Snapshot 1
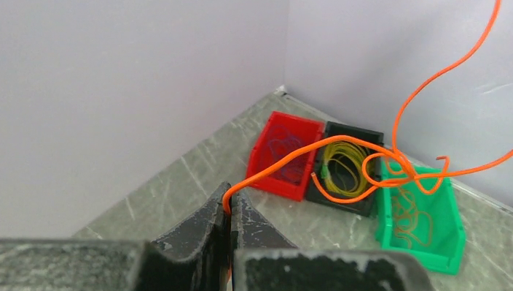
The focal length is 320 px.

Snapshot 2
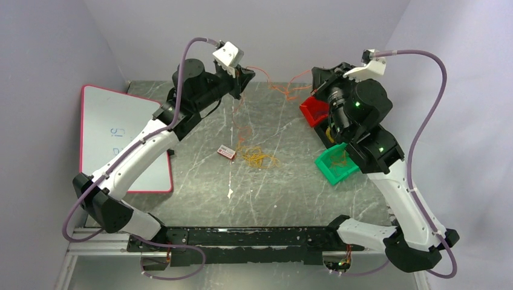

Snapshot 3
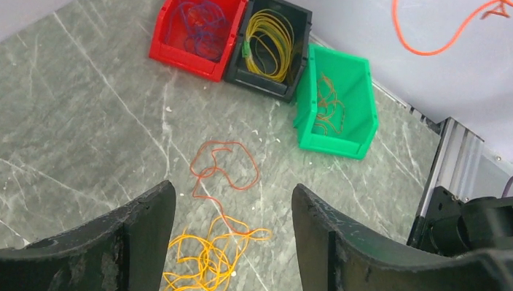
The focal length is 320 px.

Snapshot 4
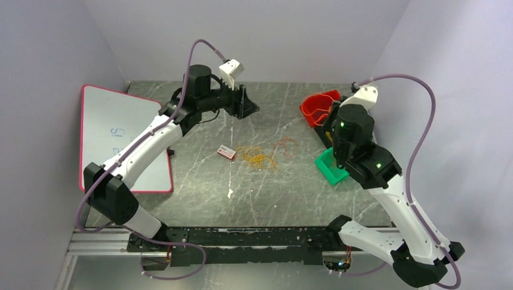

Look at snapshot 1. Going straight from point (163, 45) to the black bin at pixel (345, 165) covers 44.7 centimetres.
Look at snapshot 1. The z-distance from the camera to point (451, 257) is 51.2 centimetres.
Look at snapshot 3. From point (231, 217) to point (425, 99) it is 53.0 centimetres.
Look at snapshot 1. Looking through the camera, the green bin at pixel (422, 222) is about 60.3 centimetres away.
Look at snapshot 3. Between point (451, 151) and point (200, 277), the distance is 57.0 centimetres.
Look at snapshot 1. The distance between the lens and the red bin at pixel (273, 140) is 70.0 centimetres.
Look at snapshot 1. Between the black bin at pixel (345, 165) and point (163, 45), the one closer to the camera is point (163, 45).
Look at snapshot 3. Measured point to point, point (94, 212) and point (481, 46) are 70.3 centimetres apart.
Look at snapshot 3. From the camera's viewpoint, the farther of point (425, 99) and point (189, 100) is point (425, 99).
